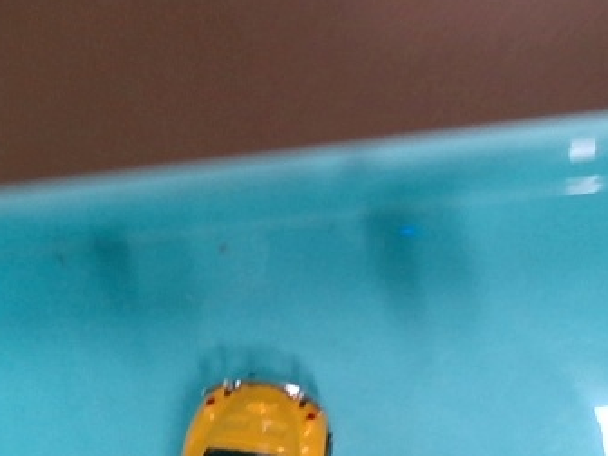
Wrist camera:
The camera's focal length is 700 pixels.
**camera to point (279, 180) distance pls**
186 mm

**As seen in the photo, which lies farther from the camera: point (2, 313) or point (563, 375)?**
point (2, 313)

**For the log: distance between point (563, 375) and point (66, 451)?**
175 mm

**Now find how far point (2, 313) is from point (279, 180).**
128 mm

